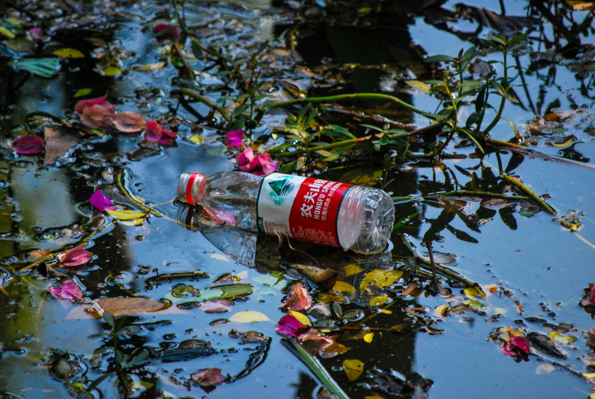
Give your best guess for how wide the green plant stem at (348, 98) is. Probably around 0.6 cm.
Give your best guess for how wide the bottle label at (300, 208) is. Probably around 7.9 cm.
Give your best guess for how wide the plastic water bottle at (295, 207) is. Probably around 5.9 cm.
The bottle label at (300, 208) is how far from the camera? The bottle label at (300, 208) sits about 67.3 cm away.
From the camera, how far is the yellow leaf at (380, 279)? Depth: 65.5 cm.
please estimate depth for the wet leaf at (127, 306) Looks like 63.0 cm.
